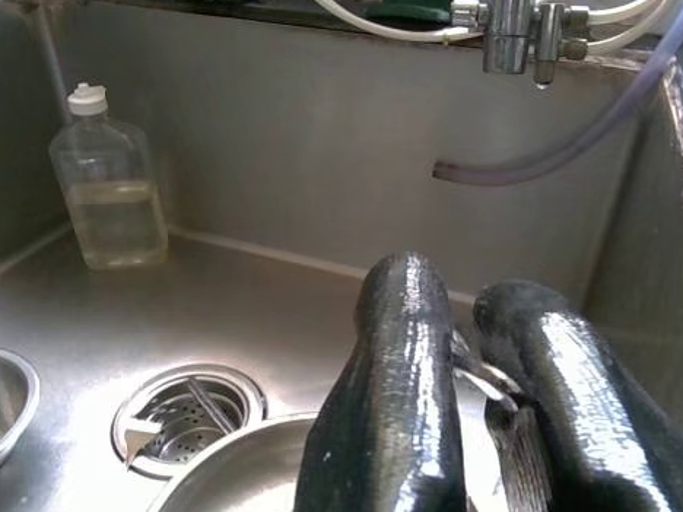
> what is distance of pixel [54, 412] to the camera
43.6 cm
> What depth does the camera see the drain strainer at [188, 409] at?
43.8 cm
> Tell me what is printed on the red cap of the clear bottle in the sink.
The bottle's cap is white, not red, and no printing can be seen on it.
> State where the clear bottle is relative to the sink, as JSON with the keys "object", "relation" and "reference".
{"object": "clear bottle", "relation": "in", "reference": "metal sink"}
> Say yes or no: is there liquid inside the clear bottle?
Yes, the clear bottle is partly filled with a pale liquid.
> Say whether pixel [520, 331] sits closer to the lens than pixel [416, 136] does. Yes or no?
yes
